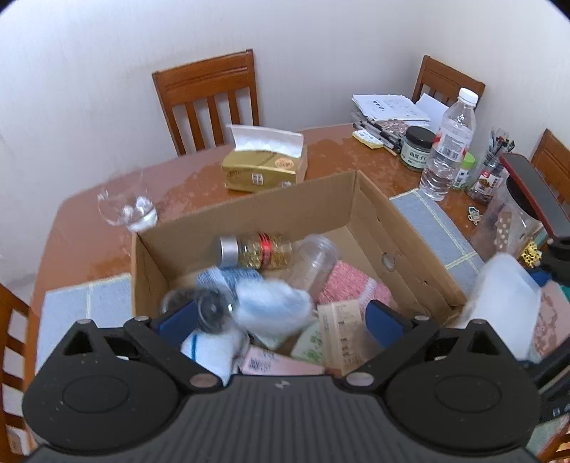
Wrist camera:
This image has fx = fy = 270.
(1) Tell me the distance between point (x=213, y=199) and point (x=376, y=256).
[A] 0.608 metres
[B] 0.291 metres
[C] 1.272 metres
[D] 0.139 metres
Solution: B
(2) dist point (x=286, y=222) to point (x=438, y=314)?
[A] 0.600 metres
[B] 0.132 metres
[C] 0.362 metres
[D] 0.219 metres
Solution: D
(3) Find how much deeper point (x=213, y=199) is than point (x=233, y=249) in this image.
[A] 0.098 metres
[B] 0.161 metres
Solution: B
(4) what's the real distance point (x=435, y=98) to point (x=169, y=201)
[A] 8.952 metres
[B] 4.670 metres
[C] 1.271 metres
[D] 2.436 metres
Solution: C
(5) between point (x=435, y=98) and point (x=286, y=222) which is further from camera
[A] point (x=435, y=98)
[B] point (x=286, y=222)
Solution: A
